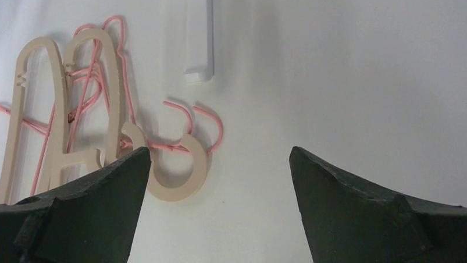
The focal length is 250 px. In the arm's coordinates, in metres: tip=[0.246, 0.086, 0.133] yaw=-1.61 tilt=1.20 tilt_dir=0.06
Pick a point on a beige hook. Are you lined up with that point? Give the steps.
Beige hook: pixel (41, 42)
Where the gripper would land if it went straight down: (251, 173)
Error right in the image ≈ -0.321 m
Error up in the image ≈ 0.211 m
Image right, in the arm's axes = (cos(yaw), sin(yaw)) = (cos(-1.61), sin(-1.61)) = (-0.039, -0.999)
Image up, in the arm's axes = (-sin(yaw), cos(yaw)) = (0.999, -0.039)
Move = error right × image right + error up × image up = -0.321 × (-0.039, -0.999) + 0.211 × (0.999, -0.039) = (0.223, 0.312) m
New position = tip + move = (0.246, 0.086) + (0.223, 0.312) = (0.469, 0.398) m
Length of the move = √(0.223² + 0.312²) = 0.384 m
Lined up (within 0.02 m)? 0.384 ≥ 0.02, so no
